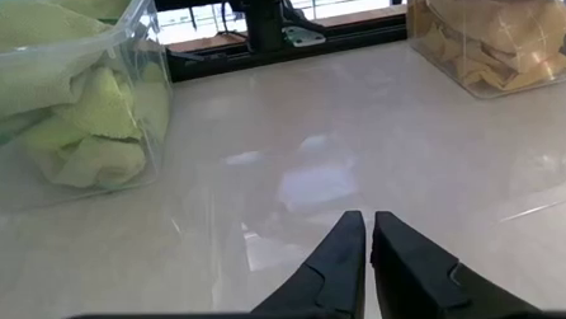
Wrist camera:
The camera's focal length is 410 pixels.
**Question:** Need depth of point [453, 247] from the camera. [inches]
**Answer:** 11.6in

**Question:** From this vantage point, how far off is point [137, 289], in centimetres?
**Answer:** 31.1cm

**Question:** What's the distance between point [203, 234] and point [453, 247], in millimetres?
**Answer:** 198mm

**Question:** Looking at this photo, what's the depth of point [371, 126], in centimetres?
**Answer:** 44.6cm

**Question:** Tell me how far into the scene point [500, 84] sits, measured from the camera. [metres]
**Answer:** 0.453m

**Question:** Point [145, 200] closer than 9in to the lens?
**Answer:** No

